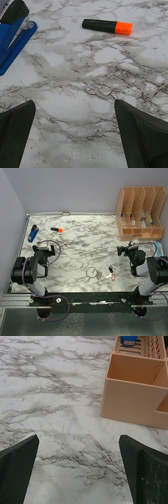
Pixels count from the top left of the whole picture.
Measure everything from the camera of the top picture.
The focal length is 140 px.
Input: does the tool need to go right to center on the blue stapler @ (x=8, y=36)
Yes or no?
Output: no
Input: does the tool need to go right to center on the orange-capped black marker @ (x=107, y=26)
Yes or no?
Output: yes
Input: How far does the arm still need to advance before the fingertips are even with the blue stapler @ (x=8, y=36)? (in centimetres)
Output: 14.6 cm
